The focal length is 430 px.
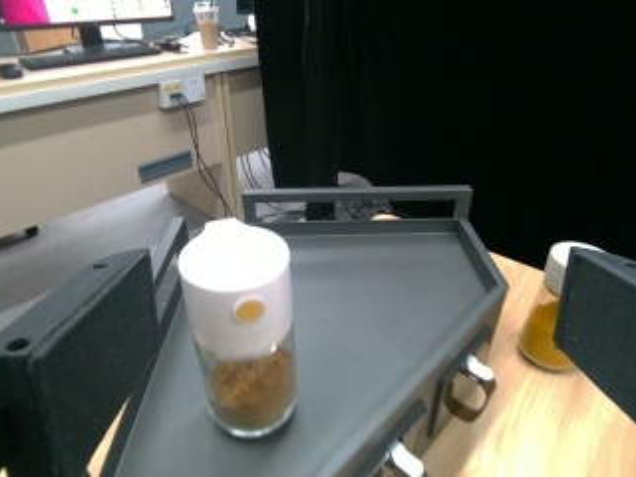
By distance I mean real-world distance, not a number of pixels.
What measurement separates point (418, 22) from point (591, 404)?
0.934m

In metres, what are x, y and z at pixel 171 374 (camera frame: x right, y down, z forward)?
(-0.110, 0.102, 0.321)

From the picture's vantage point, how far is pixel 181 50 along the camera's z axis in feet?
5.240

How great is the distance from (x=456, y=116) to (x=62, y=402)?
110.6cm

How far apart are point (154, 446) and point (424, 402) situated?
188 mm

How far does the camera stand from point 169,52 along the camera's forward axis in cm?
158.3

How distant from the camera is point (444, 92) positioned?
1059mm

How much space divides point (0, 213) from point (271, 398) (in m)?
1.360

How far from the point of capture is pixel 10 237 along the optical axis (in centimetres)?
195.4

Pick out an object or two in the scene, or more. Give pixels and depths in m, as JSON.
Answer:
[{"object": "desk", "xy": [36, 128], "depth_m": 1.231}, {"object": "brown-spice jar", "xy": [237, 332], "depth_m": 0.227}]

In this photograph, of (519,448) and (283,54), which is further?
(283,54)

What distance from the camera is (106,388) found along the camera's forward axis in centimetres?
7.6

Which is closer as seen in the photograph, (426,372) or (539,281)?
(426,372)

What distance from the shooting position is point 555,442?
0.407m

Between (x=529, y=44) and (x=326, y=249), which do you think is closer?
(x=326, y=249)

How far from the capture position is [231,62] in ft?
5.156

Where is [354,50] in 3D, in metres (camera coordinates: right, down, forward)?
(0.107, -0.549, 1.263)

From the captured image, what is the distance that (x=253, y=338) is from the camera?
23.1 cm
